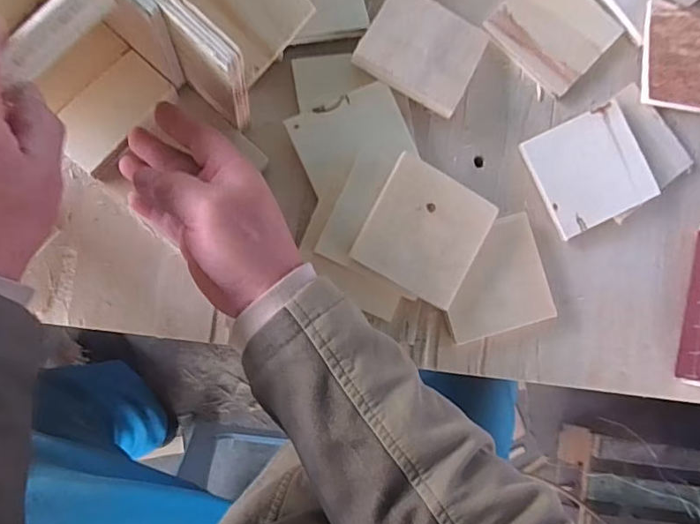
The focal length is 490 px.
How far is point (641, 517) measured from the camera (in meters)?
1.03

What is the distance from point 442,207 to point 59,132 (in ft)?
0.88

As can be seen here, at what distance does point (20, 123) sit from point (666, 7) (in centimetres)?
52.4

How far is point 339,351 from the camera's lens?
0.30 metres

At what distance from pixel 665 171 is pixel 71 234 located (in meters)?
0.51

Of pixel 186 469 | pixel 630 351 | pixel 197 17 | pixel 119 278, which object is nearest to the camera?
pixel 197 17

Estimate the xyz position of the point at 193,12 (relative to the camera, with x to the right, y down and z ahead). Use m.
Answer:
(-0.098, -0.152, 0.323)

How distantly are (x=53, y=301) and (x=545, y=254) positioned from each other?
0.41 meters

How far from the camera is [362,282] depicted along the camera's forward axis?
411 millimetres

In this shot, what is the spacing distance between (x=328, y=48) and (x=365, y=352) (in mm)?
268

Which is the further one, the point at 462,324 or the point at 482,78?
the point at 482,78

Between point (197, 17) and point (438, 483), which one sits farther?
point (197, 17)

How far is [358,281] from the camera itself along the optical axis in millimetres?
411

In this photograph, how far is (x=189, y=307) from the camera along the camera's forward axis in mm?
396

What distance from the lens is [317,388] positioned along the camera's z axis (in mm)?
299

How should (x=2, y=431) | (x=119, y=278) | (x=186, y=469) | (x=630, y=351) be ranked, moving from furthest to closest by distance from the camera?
(x=186, y=469) > (x=630, y=351) > (x=119, y=278) > (x=2, y=431)

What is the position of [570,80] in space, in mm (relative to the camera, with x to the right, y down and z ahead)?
(194, -157, 467)

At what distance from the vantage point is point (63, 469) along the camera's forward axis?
446mm

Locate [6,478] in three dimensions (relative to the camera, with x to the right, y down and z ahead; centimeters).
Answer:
(-18.5, 11.7, 24.7)

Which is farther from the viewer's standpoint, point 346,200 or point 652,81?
point 652,81

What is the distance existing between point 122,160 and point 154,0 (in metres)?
0.12

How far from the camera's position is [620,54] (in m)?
0.48

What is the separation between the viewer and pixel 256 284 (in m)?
0.31
